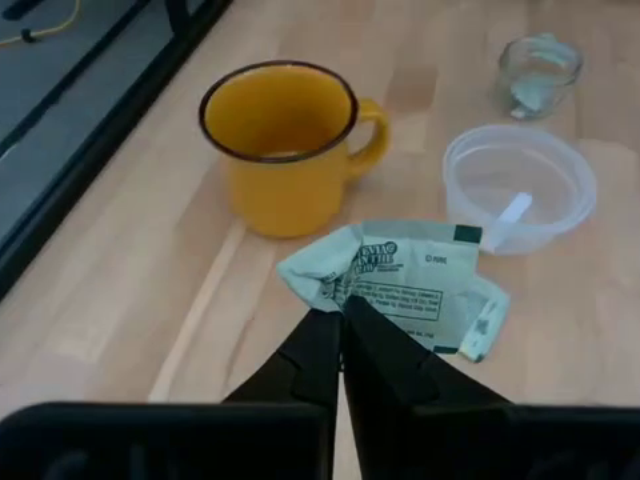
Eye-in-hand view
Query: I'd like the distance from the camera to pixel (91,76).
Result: 1958 millimeters.
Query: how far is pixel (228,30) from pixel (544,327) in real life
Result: 497 millimeters.
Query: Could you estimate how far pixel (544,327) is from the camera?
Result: 307 millimeters.
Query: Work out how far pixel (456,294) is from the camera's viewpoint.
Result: 116 millimeters.
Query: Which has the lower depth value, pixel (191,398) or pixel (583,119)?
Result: Pixel (191,398).
